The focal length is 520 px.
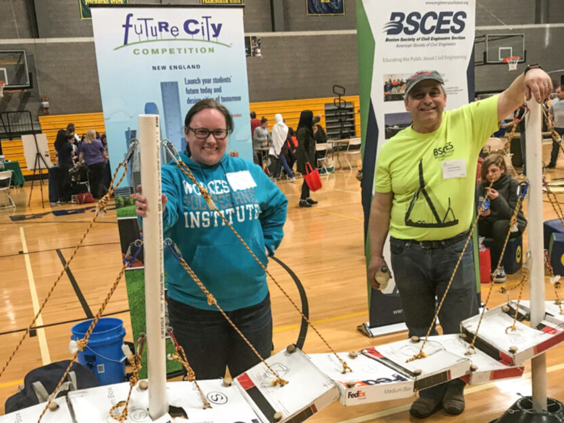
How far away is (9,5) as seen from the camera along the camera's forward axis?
14761mm

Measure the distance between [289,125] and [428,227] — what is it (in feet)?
52.6

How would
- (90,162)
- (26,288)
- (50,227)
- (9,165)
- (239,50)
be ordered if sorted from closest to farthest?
1. (239,50)
2. (26,288)
3. (50,227)
4. (90,162)
5. (9,165)

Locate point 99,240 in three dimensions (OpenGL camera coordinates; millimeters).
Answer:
(-2666, -424, -7436)

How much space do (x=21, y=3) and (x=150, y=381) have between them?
16763mm

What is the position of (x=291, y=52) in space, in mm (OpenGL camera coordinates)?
(308, 5475, -17875)

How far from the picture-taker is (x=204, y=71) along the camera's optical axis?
3150 mm

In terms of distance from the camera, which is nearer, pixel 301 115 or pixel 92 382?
pixel 92 382

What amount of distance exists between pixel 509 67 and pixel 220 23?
1977 cm

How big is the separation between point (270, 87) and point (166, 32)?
1525cm

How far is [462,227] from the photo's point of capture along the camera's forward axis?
2259 millimetres

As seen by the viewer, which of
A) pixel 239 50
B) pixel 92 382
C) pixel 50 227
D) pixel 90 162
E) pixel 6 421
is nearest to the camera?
pixel 6 421

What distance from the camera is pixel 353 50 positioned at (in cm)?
1871

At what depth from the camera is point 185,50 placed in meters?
3.07

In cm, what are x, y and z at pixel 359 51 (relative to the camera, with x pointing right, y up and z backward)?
(51, 105, -343)

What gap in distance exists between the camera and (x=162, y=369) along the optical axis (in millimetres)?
1293

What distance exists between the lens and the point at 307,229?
731cm

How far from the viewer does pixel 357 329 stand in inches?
150

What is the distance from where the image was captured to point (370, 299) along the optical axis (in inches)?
144

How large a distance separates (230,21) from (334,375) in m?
2.37

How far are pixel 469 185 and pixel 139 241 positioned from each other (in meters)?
1.44

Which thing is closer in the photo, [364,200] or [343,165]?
[364,200]
